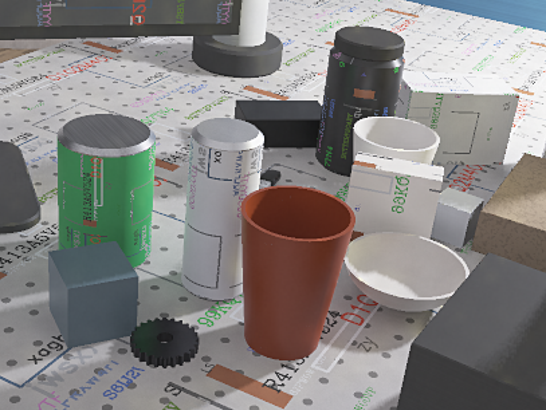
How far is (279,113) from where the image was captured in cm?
93.5

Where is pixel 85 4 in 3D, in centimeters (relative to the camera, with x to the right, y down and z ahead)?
(-15.9, -17.0, 74.2)

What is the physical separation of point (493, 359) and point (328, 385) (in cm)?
14.1

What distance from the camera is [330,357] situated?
2.057 ft

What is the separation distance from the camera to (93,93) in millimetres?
1022

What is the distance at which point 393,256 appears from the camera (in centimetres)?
73.8

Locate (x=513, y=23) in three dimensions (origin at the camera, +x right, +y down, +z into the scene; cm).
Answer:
(40.6, -30.7, 148.6)

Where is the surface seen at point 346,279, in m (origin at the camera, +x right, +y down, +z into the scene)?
(0.061, 0.061, 0.721)

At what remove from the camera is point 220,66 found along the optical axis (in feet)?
3.642

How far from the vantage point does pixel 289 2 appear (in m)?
1.469

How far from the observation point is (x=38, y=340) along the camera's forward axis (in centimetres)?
60.8

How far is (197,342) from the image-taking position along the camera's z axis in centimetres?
61.7

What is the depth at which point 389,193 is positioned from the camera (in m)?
0.737
